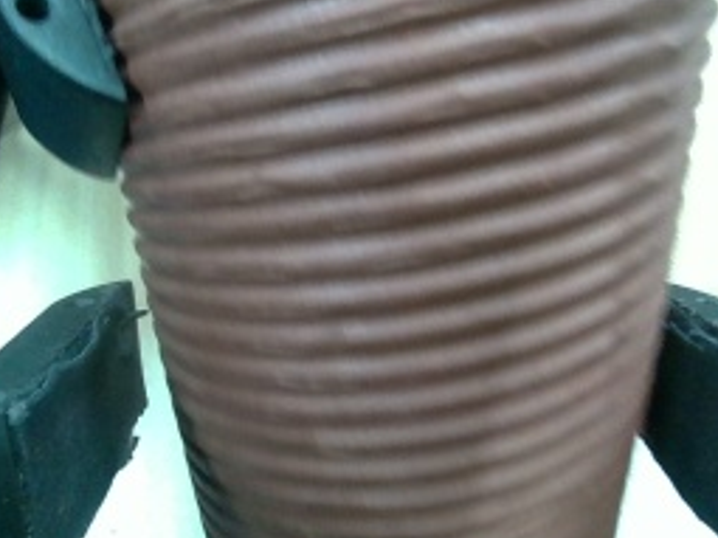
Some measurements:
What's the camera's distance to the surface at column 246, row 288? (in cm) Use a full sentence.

The image puts the surface at column 246, row 288 at a depth of 6.3 cm.

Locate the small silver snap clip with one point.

No small silver snap clip in view, so I can't say.

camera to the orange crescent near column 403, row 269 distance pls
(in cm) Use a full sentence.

I don't see the orange crescent anywhere in the frame.

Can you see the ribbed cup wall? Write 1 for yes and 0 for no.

1

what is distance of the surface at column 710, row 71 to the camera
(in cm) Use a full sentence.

The distance from the camera to the surface at column 710, row 71 is 29.0 cm.

